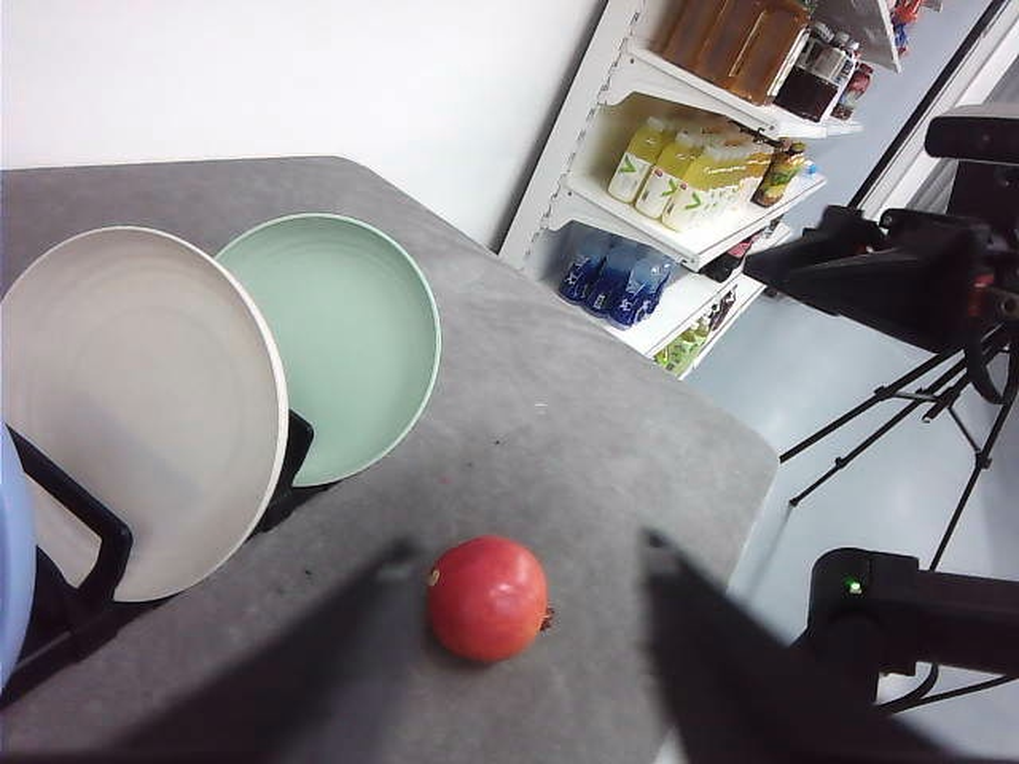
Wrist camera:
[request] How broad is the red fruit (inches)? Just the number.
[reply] 3.1
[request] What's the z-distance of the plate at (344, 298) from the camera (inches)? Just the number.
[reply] 21.8
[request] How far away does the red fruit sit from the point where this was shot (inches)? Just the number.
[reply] 17.9
